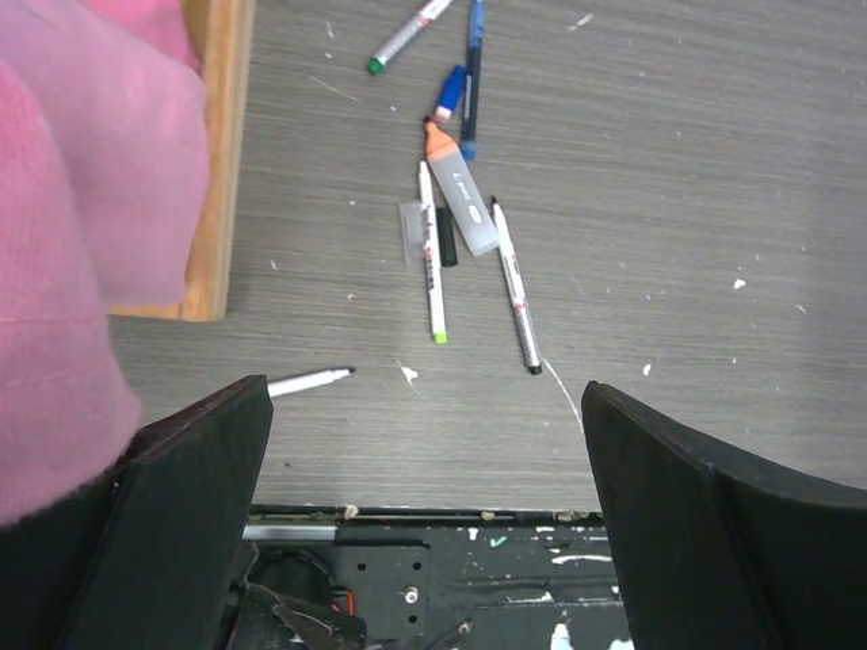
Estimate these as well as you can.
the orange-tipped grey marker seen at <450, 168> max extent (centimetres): 10.2
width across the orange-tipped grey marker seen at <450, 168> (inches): 0.9
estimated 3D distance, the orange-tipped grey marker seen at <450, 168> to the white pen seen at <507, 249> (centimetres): 7.1
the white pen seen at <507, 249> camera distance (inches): 15.2
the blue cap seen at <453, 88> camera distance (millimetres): 370
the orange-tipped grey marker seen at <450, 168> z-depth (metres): 0.369
